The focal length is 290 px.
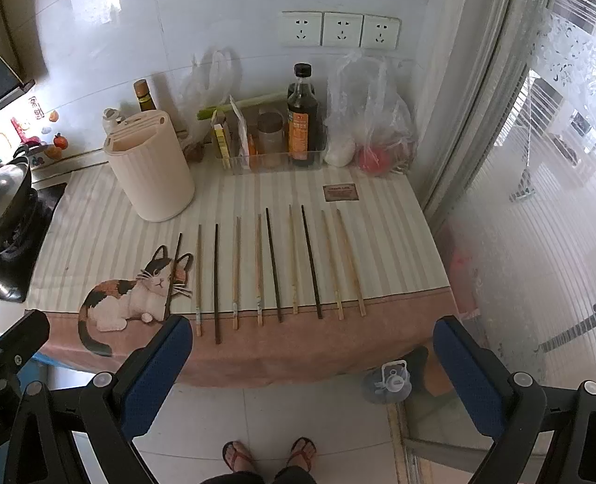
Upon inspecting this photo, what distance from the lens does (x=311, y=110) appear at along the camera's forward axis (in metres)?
0.545

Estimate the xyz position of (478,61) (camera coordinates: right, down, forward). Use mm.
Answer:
(341, -348, 392)

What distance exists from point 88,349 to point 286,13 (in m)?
0.782

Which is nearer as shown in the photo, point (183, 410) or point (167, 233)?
point (167, 233)

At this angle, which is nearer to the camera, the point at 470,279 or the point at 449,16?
the point at 449,16

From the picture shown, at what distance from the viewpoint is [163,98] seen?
1.967ft

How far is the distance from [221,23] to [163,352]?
63.4 cm

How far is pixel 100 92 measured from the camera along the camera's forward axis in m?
0.536

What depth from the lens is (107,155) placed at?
16.96 inches

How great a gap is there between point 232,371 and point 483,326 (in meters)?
0.569

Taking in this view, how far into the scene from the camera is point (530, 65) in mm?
306

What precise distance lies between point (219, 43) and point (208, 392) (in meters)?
1.229

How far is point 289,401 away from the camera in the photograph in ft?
3.471

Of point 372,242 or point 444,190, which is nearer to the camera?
point 372,242

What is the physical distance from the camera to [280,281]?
0.516 metres

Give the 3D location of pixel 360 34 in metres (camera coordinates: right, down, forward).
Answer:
(0.132, -0.459, 0.506)

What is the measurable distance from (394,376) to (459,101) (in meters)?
0.862

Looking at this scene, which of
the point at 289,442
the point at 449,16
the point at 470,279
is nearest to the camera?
the point at 449,16

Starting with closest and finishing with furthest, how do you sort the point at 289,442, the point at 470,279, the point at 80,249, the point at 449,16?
the point at 449,16
the point at 80,249
the point at 470,279
the point at 289,442

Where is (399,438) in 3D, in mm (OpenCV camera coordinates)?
(407, 828, 951)

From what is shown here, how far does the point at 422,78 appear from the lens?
552 millimetres

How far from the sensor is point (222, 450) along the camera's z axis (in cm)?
93.1

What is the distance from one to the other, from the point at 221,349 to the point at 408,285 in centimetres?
35.2
